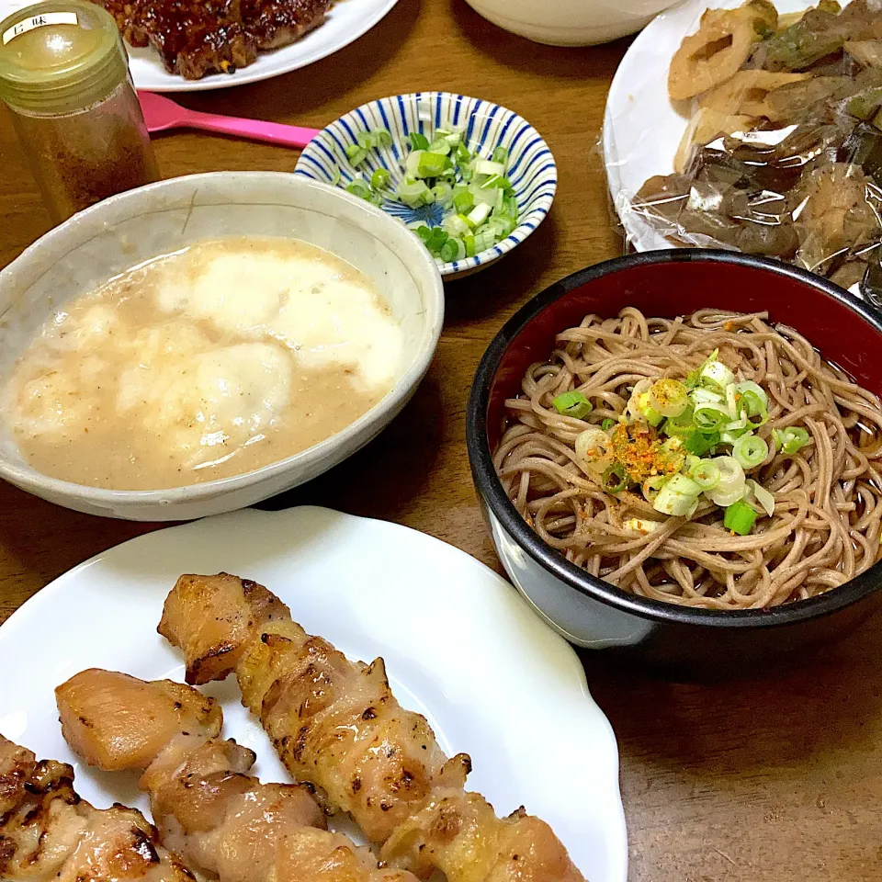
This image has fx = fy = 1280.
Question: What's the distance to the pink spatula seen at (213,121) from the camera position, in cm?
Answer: approximately 54.9 centimeters

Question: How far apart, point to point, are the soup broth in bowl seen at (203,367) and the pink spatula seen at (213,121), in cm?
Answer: approximately 16.1 centimeters

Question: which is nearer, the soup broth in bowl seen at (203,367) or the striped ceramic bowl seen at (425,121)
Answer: the soup broth in bowl

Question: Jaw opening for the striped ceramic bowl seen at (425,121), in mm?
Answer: approximately 98 millimeters

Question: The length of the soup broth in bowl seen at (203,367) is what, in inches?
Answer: approximately 5.4 inches

